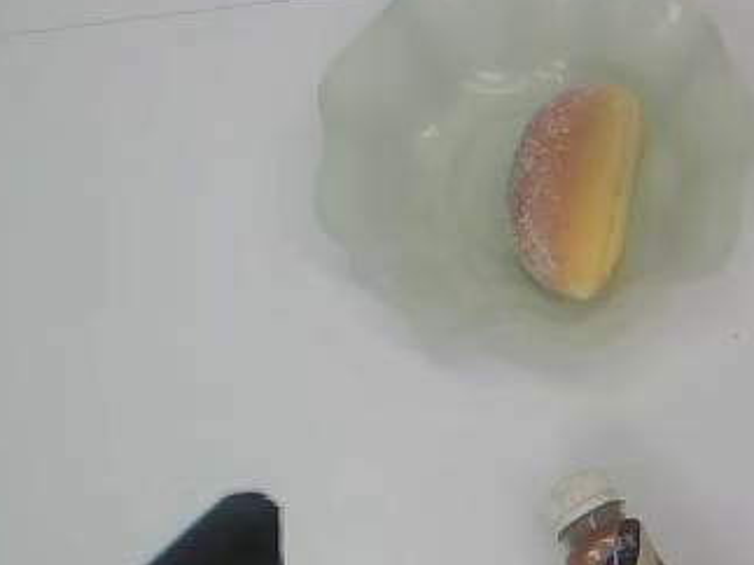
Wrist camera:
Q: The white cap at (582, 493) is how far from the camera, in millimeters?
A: About 502 millimeters.
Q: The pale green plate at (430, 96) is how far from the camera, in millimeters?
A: About 609 millimeters.
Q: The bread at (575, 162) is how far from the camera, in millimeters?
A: About 542 millimeters.
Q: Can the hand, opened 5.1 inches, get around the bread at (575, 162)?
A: Yes.
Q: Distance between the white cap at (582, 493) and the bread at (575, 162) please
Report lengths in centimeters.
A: 15.4 centimeters
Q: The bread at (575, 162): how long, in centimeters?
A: About 10.3 centimeters, I think.
